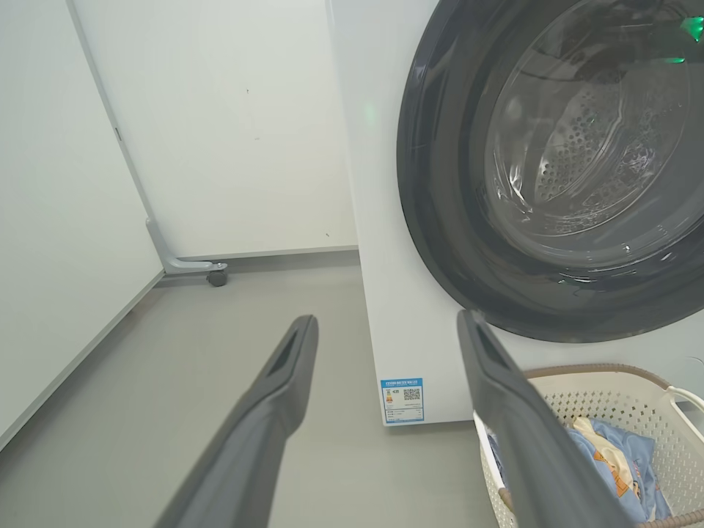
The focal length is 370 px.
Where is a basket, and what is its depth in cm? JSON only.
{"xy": [612, 393], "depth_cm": 54.3}
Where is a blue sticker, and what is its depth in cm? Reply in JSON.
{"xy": [400, 391], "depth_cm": 56.3}
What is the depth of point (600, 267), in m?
0.473
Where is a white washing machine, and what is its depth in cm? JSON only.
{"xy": [596, 140], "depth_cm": 44.6}
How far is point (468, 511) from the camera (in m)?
0.507
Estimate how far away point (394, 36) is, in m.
0.340
